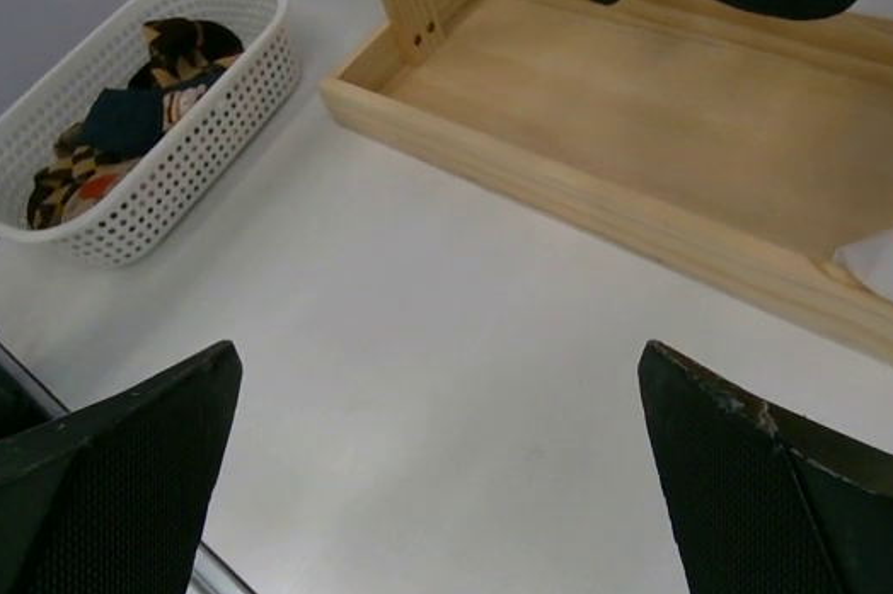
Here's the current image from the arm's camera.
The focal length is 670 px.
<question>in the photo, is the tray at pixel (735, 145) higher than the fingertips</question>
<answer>Yes.</answer>
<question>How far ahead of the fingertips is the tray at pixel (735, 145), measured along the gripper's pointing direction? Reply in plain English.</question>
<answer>The axial distance from the jaws to the tray at pixel (735, 145) is 31.7 cm.</answer>
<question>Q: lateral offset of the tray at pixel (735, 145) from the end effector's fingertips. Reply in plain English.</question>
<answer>The off-center distance of the tray at pixel (735, 145) from the gripper centerline is 22.2 cm to the right.</answer>
